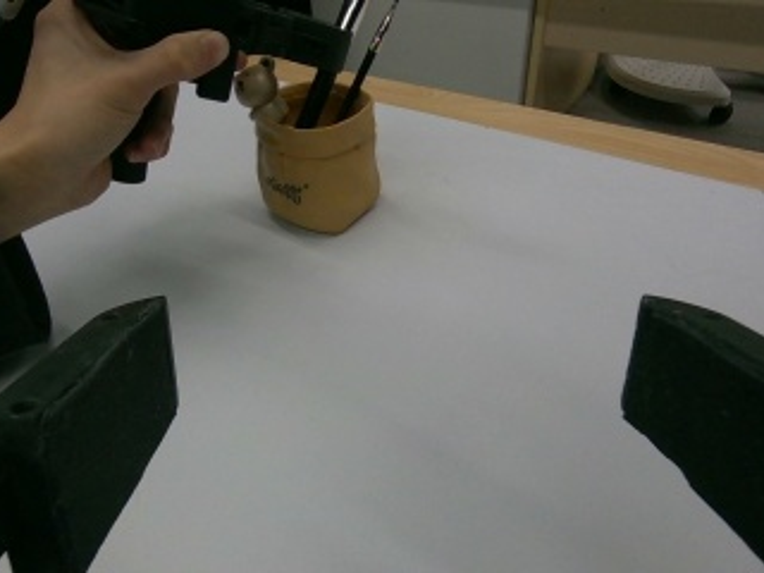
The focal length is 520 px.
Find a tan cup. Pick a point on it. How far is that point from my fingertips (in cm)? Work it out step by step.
Where the fingertips would meet: pixel (393, 316), depth ≈ 11.2 cm
Tan cup: pixel (321, 180), depth ≈ 32.0 cm
Forward = object depth - fingertip depth = 32.0 - 11.2 = 20.8 cm
Right of the fingertips ≈ -2.8 cm
Down from the fingertips ≈ -7.2 cm
Distance = sqrt(forward^2 + right^2 + down^2) = sqrt(20.8^2 + (-2.8)^2 + (-7.2)^2) = 22.2 cm
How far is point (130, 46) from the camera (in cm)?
23.9
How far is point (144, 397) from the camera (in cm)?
8.3
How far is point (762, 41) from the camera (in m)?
1.113
